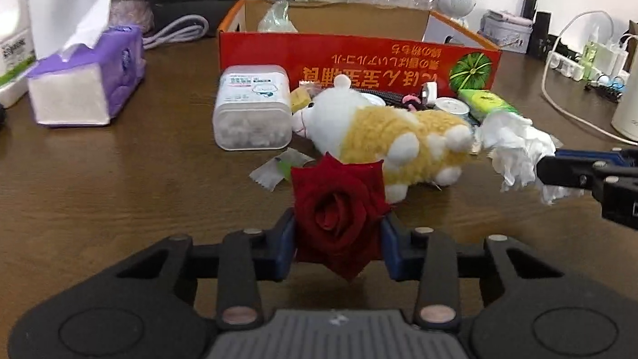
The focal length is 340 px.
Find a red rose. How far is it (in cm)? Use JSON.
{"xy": [336, 214], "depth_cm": 12.3}
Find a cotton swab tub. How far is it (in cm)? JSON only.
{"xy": [252, 112], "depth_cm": 25.2}
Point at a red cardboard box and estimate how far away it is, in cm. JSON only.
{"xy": [359, 60], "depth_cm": 34.5}
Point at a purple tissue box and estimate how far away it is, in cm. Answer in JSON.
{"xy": [85, 81], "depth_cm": 24.4}
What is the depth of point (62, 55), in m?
0.23
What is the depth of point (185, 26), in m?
0.50
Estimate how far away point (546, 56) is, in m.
0.67
